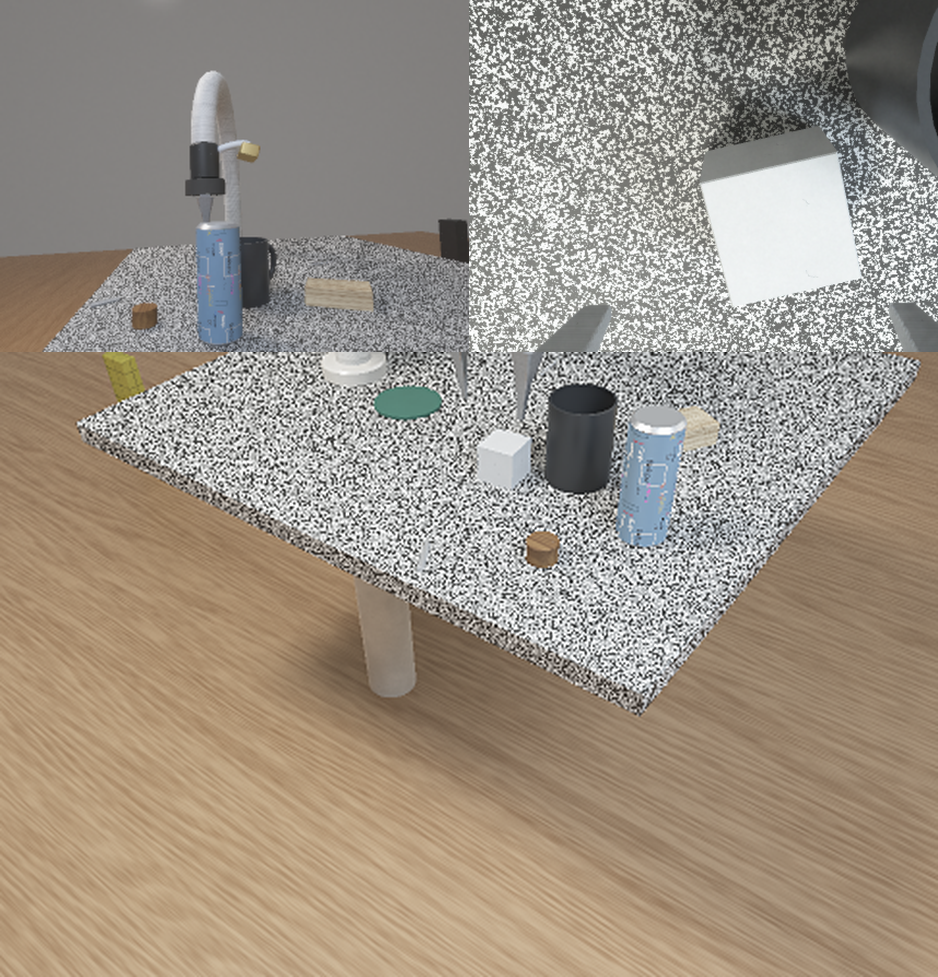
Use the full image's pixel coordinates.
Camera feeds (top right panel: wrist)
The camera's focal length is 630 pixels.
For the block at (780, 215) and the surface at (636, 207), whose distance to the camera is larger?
The surface at (636, 207) sits farther back.
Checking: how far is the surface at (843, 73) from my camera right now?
It's roughly 23.2cm from the lens.
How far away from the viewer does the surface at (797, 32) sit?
22.9cm.
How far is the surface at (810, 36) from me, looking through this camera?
22.9cm or so.
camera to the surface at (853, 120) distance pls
Somewhere near 23.6cm.
